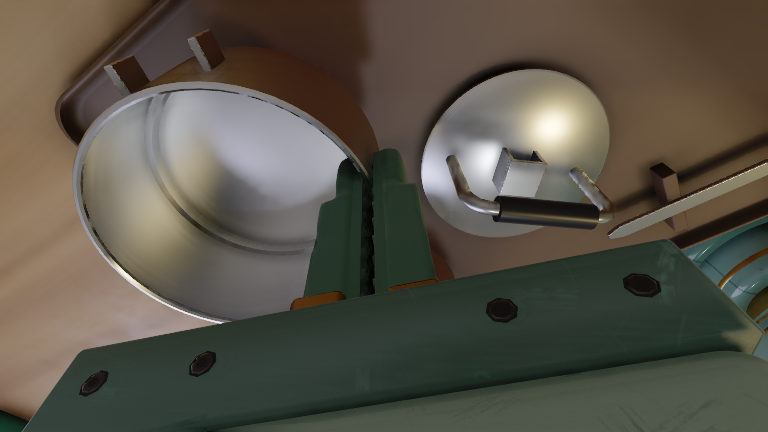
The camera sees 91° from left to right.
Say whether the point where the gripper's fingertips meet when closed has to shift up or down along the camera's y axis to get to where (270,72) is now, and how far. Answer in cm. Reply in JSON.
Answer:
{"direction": "up", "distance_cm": 3.2}

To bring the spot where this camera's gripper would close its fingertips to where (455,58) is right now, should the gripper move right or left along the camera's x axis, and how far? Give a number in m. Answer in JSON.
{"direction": "right", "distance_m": 0.041}

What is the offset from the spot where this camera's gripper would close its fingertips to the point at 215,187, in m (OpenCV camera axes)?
(-0.082, 0.002, 0.041)

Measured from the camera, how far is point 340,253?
0.099 metres

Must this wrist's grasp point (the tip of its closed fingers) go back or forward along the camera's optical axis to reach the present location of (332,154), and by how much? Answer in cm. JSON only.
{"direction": "forward", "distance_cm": 3.2}

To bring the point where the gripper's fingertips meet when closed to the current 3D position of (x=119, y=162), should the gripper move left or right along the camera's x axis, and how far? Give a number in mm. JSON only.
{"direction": "left", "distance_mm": 104}

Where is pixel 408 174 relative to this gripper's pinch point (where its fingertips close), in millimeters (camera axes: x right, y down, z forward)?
(19, -9, 85)

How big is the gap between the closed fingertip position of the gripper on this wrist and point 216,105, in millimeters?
80

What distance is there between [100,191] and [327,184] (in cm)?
9.4

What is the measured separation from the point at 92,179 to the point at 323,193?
0.312 ft

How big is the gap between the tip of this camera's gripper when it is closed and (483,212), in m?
0.061

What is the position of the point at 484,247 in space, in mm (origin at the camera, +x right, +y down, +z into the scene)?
(72, 23, 273)

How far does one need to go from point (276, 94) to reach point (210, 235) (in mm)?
116

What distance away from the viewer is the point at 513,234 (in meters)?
0.256

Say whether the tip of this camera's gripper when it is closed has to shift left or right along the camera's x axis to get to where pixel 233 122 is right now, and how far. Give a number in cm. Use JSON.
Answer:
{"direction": "left", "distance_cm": 6.5}

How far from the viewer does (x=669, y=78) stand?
0.678ft

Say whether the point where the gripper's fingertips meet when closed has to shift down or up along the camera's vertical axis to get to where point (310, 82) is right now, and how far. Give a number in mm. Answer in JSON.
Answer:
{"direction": "up", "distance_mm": 32}

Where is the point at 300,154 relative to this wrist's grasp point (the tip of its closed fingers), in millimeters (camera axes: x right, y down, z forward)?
(-37, -13, 32)

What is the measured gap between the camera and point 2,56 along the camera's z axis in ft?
0.642

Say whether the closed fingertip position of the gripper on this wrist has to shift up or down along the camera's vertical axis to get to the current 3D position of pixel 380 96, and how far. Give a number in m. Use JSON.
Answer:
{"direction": "up", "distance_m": 0.049}
